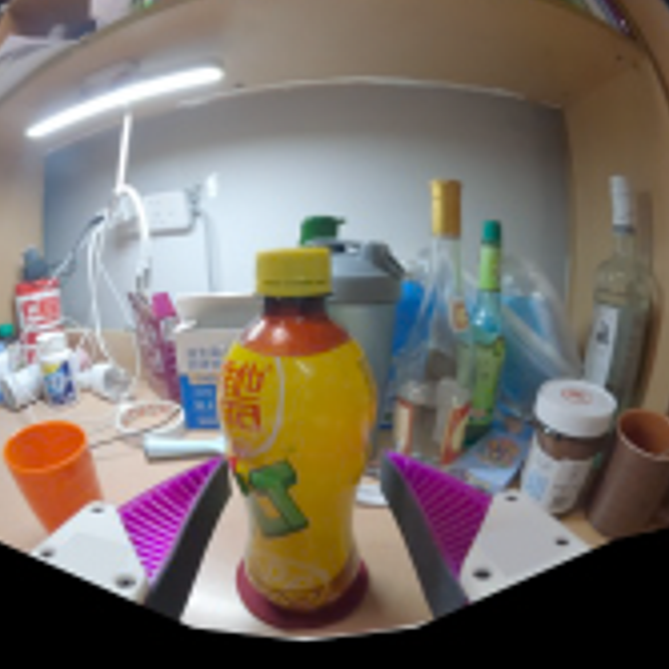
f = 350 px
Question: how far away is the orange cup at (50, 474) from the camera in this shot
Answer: 0.149m.

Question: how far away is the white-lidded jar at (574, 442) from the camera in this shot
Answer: 0.214m.

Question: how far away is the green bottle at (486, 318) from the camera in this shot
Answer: 0.341m.

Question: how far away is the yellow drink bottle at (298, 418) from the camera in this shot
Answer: 0.114m.

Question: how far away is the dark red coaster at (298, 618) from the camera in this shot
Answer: 0.161m.

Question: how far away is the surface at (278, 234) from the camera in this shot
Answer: 0.593m.

